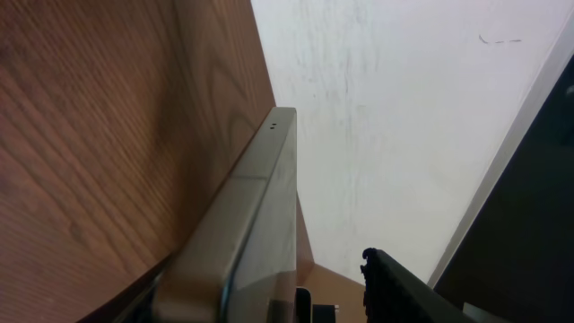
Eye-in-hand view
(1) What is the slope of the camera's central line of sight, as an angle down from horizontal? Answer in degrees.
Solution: 26 deg.
